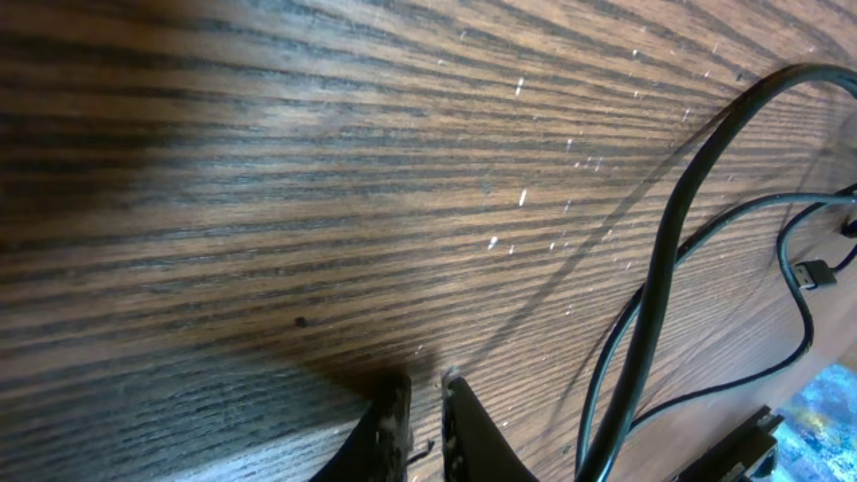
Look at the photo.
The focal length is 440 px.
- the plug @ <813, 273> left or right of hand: right
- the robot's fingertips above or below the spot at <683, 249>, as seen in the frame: below
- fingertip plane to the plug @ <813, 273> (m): 0.135
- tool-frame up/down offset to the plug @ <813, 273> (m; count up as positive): -0.048
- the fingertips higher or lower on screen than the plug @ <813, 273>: lower
